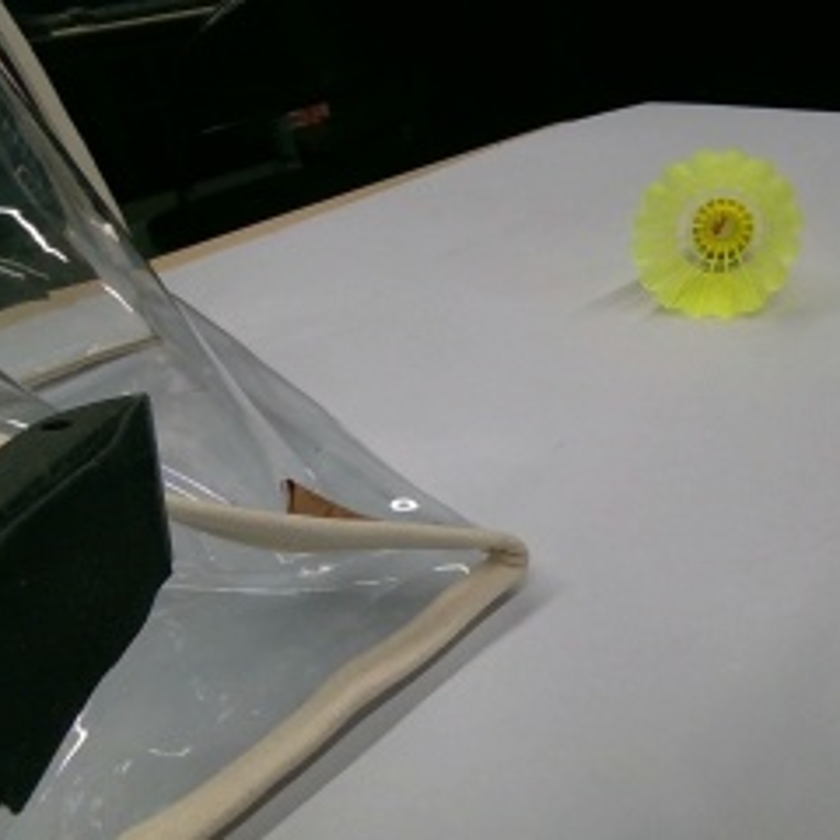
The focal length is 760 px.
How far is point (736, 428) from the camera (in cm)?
24.1
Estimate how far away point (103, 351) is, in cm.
32.4
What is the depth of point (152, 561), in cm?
8.7
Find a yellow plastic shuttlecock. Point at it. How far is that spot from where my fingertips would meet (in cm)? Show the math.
Where the fingertips would meet: at (550, 433), depth ≈ 11.2 cm
Yellow plastic shuttlecock: at (715, 232), depth ≈ 30.3 cm
Forward = object depth - fingertip depth = 30.3 - 11.2 = 19.1 cm
Right of the fingertips ≈ 8.3 cm
Down from the fingertips ≈ -7.7 cm
Straight-line distance = √(forward² + right² + down²) = √(19.1² + 8.3² + (-7.7)²) = 22.2 cm
